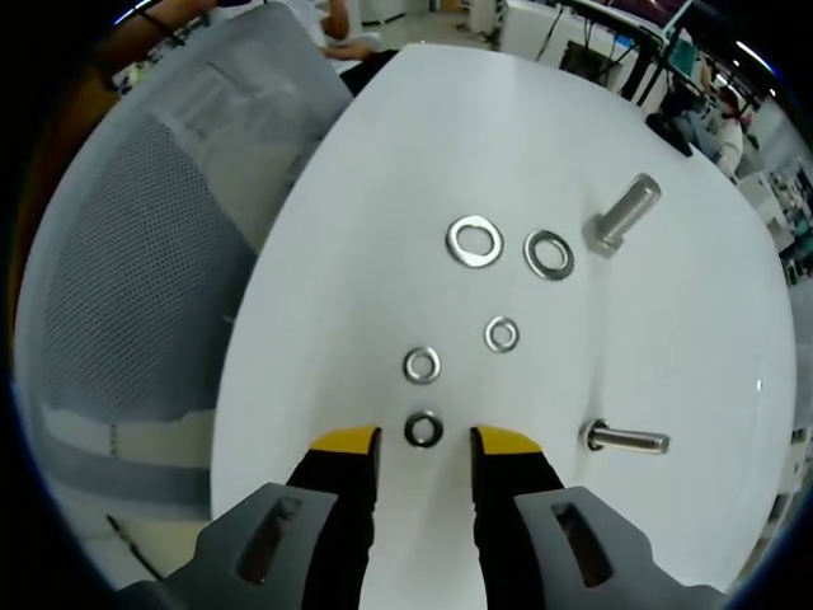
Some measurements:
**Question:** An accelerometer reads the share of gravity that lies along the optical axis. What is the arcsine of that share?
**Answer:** 71 degrees

